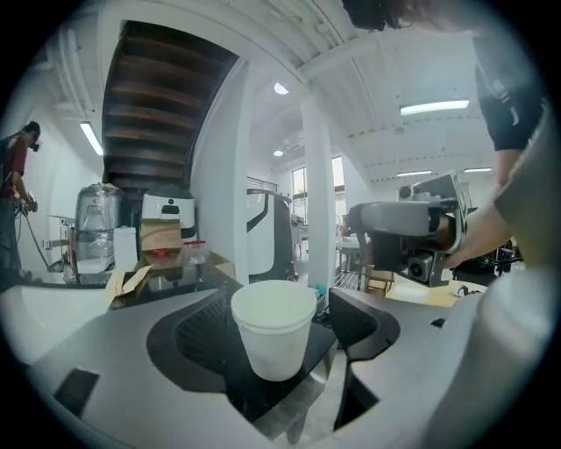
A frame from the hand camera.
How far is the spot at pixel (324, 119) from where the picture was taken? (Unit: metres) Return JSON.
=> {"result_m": 1.39}
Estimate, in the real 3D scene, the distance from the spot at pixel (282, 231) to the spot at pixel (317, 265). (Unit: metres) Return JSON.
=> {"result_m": 0.51}
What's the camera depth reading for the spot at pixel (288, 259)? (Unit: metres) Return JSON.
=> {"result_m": 1.42}
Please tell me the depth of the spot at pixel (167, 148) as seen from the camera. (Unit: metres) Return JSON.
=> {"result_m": 1.34}
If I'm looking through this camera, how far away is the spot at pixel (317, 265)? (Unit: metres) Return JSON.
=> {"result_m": 1.32}
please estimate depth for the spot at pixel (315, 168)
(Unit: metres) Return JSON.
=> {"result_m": 1.33}
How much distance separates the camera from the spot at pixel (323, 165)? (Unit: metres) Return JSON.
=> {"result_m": 1.27}
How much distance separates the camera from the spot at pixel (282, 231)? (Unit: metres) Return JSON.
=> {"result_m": 1.40}
